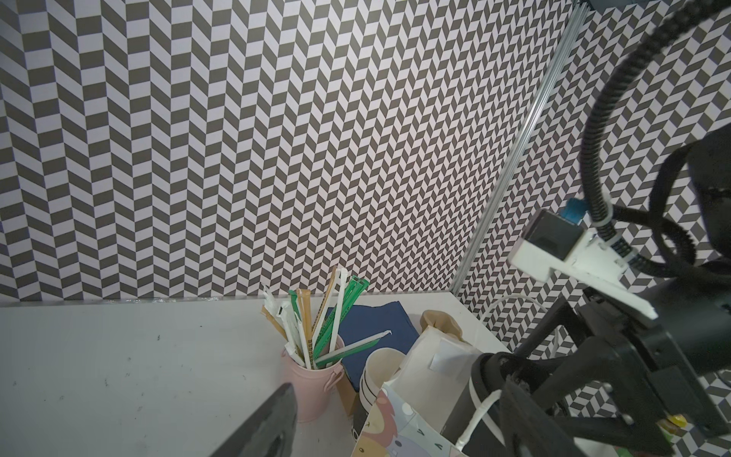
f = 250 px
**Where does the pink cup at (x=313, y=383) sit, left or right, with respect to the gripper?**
Left.

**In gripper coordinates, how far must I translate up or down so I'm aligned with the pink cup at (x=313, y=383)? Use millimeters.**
Down 271 mm.

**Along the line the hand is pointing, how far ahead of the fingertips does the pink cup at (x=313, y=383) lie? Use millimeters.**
202 mm.

